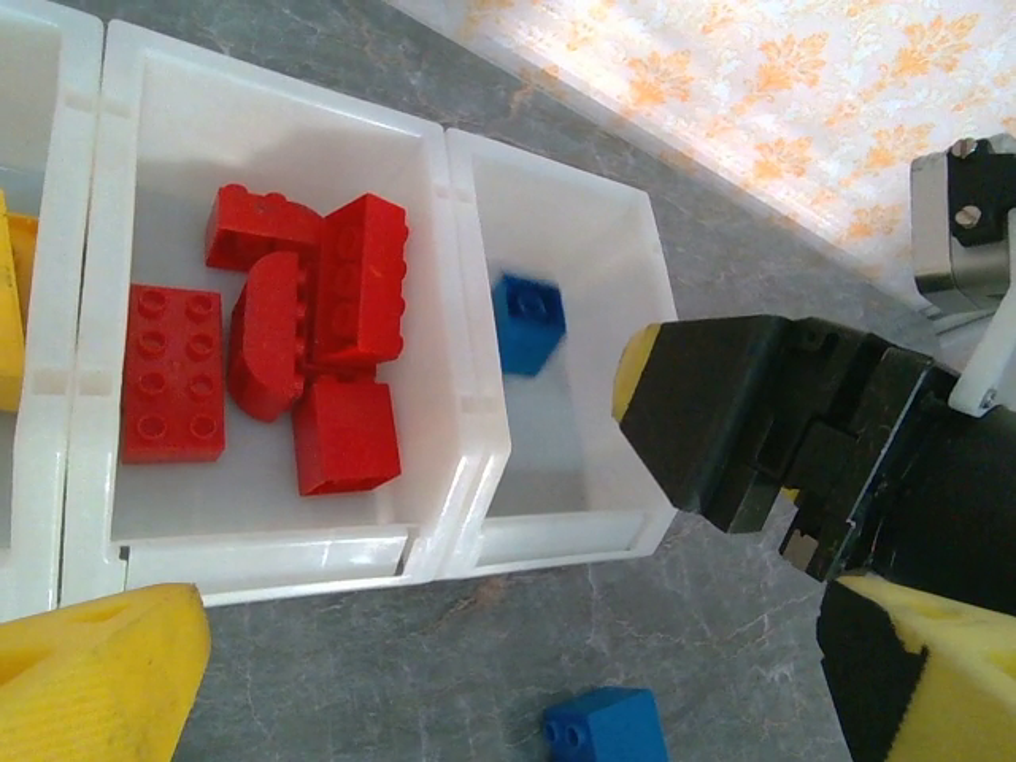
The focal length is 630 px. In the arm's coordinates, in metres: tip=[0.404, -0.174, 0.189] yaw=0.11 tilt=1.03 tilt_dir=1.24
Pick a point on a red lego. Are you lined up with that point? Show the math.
Red lego: at (175, 400)
Where the gripper would land if lowered vertically: (237, 650)
Error right in the image ~ -0.039 m
Error up in the image ~ 0.081 m
Image right, in the arm's axes = (cos(yaw), sin(yaw)) = (cos(0.11), sin(0.11)) = (0.994, 0.110)
Image up, in the arm's axes = (-sin(yaw), cos(yaw)) = (-0.110, 0.994)
Move = error right * image right + error up * image up = -0.039 * (0.994, 0.110) + 0.081 * (-0.110, 0.994) = (-0.048, 0.076) m
Goal = tip + move = (0.404, -0.174) + (-0.048, 0.076) = (0.356, -0.098) m
Length of the move = sqrt((-0.048)**2 + 0.076**2) = 0.090 m
Lined up (within 0.02 m)? 0.090 >= 0.02, so no
